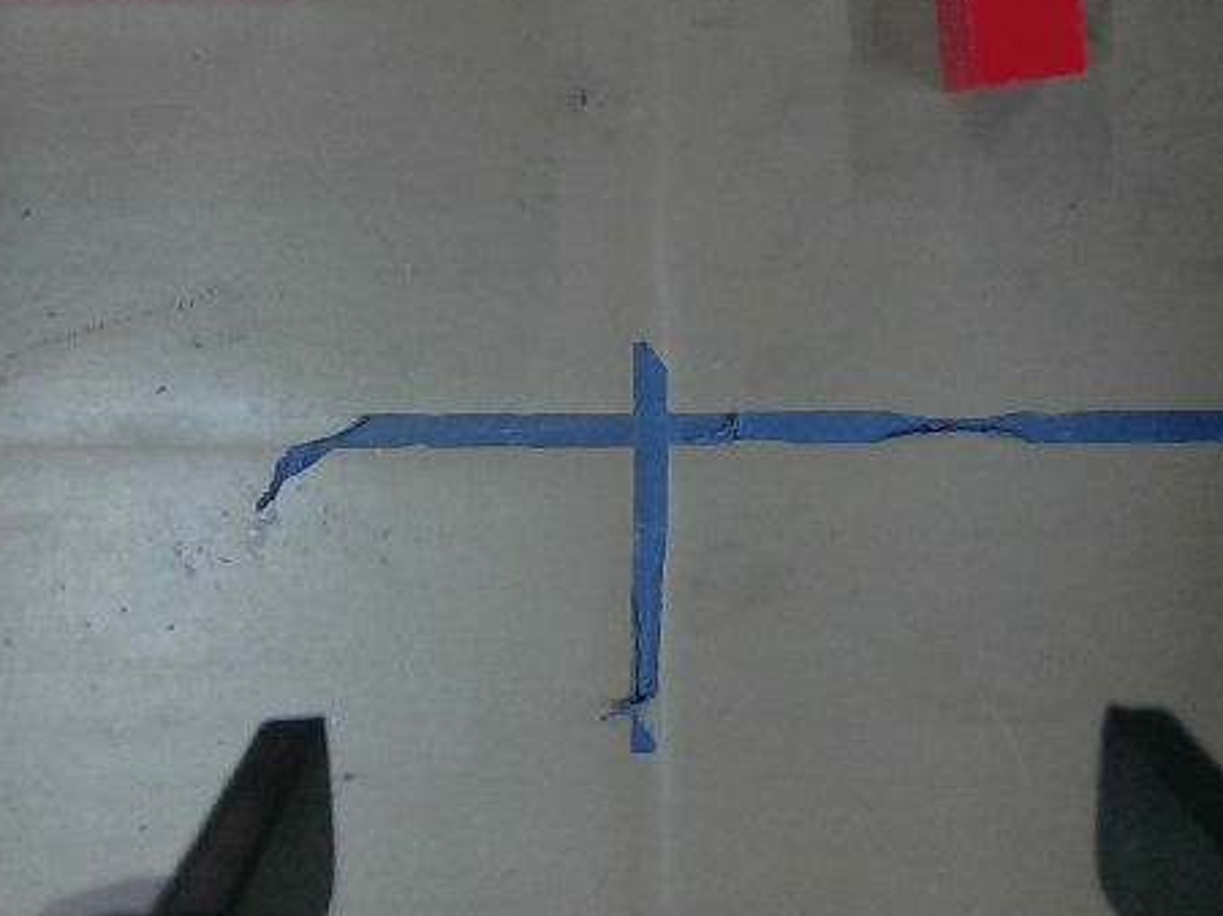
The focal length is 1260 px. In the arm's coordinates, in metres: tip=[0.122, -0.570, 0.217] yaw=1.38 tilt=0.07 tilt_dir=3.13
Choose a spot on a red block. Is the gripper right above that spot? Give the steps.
Red block: at (1009, 6)
Spot straight below the gripper: (667, 449)
Error right in the image ≈ 0.092 m
Error up in the image ≈ 0.122 m
Image right, in the arm's axes = (cos(yaw), sin(yaw)) = (cos(1.38), sin(1.38)) = (0.190, 0.982)
Image up, in the arm's axes = (-sin(yaw), cos(yaw)) = (-0.982, 0.190)
Move = error right × image right + error up × image up = 0.092 × (0.190, 0.982) + 0.122 × (-0.982, 0.190) = (-0.102, 0.114) m
Goal = tip + move = (0.122, -0.570) + (-0.102, 0.114) = (0.020, -0.456) m
Distance to move = √((-0.102)² + 0.114²) = 0.153 m
Lined up (within 0.02 m)? 0.153 ≥ 0.02, so no
